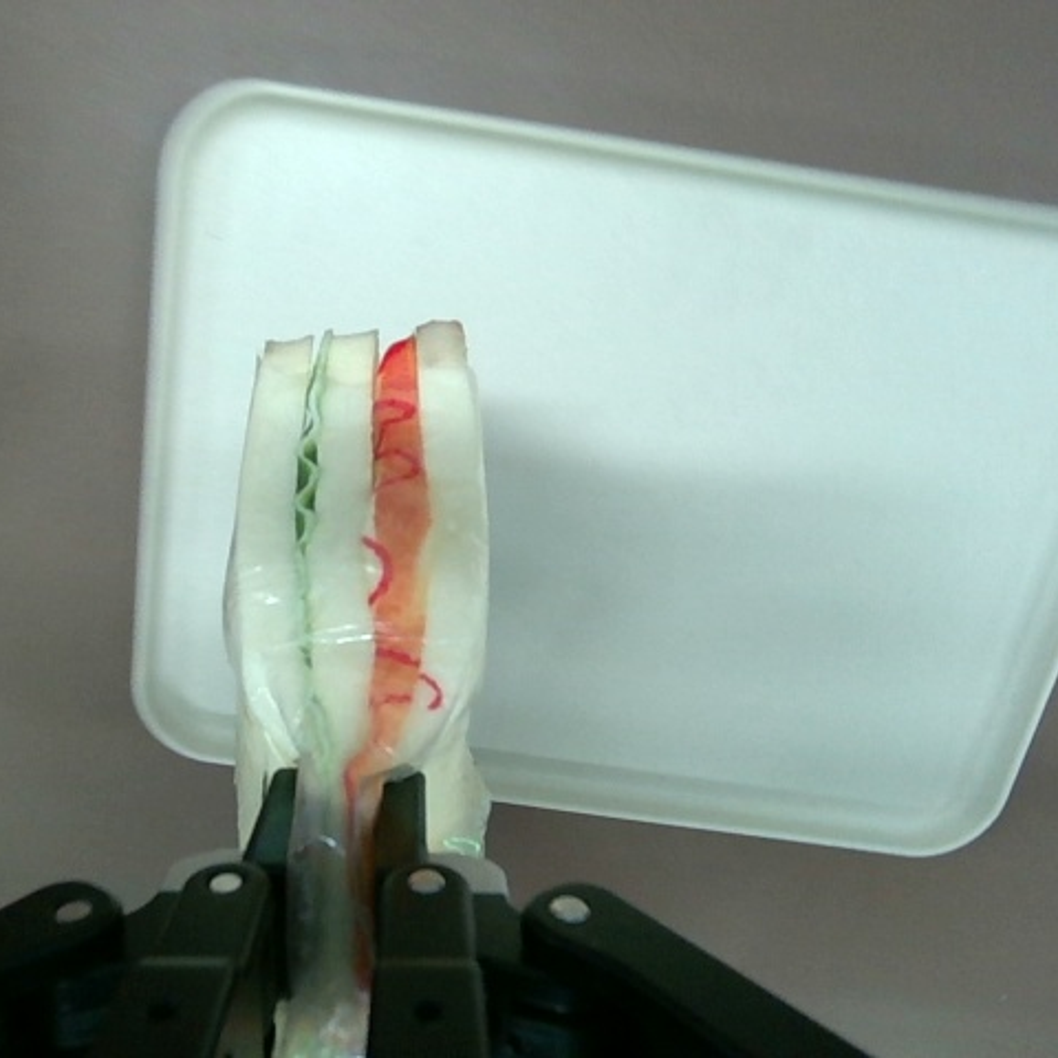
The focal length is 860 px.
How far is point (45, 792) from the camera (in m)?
0.388
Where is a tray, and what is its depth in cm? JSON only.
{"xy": [799, 441], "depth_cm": 33.4}
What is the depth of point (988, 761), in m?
0.376
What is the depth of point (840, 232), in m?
0.311
